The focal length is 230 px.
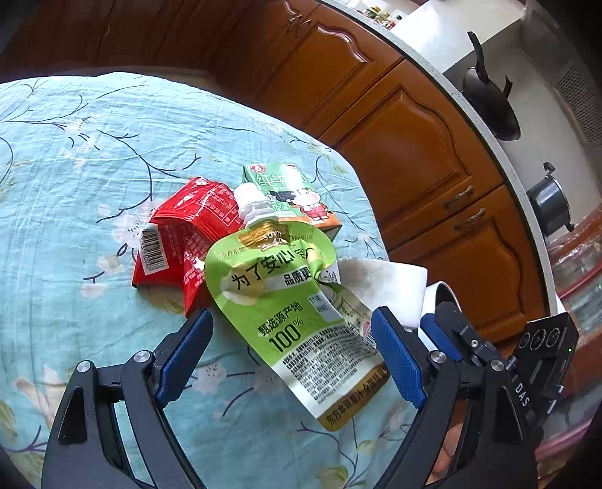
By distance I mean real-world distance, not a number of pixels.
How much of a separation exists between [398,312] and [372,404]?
0.10 metres

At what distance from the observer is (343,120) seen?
0.66 metres

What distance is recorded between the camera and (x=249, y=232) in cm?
11.5

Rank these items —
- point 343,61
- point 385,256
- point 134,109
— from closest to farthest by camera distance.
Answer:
point 134,109 < point 385,256 < point 343,61

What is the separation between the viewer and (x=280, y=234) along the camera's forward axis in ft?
0.39

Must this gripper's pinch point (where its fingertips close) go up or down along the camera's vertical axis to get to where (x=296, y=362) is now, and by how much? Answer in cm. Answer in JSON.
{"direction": "down", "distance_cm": 2.4}

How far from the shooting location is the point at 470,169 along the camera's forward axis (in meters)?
0.45

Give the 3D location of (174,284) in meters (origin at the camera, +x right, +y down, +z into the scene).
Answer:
(-0.068, 0.022, 0.124)

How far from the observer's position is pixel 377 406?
171mm

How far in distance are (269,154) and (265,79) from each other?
0.84 meters

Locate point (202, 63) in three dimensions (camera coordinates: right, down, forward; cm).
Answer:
(-49.8, -104.2, 94.1)

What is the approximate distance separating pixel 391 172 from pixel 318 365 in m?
0.64

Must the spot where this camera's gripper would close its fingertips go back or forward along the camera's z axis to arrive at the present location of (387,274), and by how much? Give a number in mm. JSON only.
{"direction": "forward", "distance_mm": 39}

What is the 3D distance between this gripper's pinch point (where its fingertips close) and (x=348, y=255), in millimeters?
138

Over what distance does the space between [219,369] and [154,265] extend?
7.2cm

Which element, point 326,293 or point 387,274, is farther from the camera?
point 387,274

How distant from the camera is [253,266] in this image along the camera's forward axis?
0.344ft

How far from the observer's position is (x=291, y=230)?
128 millimetres

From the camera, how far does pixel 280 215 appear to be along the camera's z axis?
0.451ft

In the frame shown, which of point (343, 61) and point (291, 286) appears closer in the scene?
point (291, 286)

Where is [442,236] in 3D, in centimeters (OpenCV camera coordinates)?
(43.1, -3.1, 55.5)

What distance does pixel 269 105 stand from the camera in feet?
2.74

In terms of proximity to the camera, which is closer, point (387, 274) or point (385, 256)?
point (387, 274)

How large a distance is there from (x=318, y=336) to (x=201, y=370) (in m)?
0.07

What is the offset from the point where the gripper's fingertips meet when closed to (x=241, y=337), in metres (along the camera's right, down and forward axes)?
(-0.031, 0.024, 0.009)

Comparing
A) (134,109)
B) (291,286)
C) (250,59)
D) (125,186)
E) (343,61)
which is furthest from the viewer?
(250,59)

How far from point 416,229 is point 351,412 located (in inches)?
24.49
